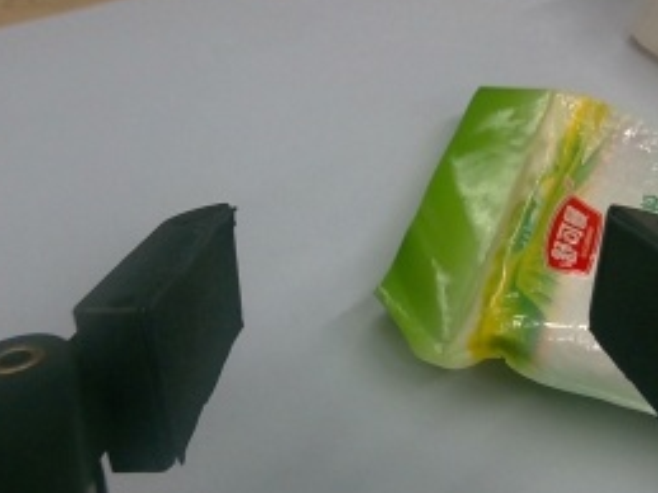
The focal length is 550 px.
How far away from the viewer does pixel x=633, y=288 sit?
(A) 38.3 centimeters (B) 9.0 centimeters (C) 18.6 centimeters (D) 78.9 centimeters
(B)
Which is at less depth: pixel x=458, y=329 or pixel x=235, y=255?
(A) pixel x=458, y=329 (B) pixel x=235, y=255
(B)
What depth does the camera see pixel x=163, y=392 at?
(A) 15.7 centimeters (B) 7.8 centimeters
(B)
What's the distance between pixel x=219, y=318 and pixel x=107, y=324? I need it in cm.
2.6 centimeters
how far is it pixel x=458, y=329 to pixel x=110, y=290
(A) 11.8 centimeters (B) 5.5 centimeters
(A)
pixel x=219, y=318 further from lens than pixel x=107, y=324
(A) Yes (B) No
(A)
